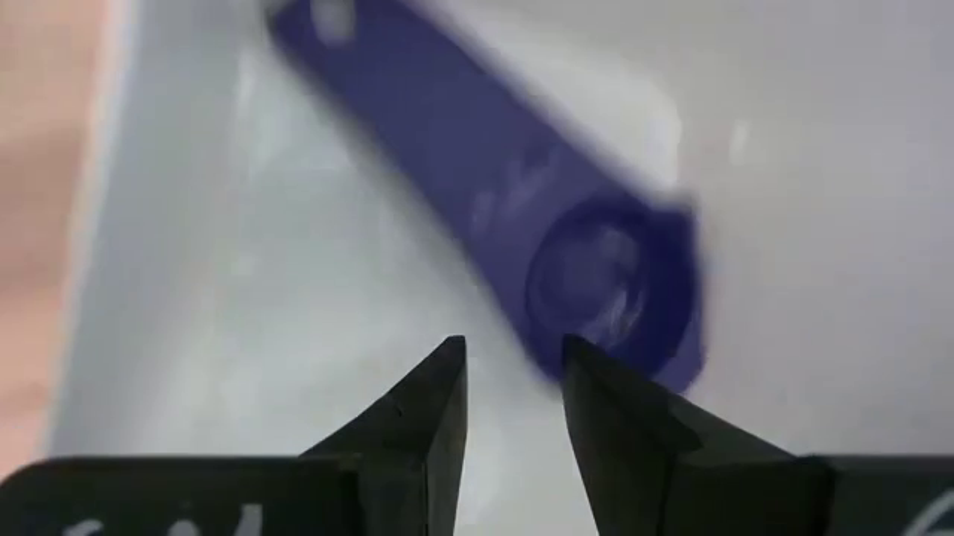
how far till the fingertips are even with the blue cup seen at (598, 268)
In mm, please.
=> 42
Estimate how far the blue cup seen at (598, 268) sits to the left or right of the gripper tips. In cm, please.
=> right by 2.8
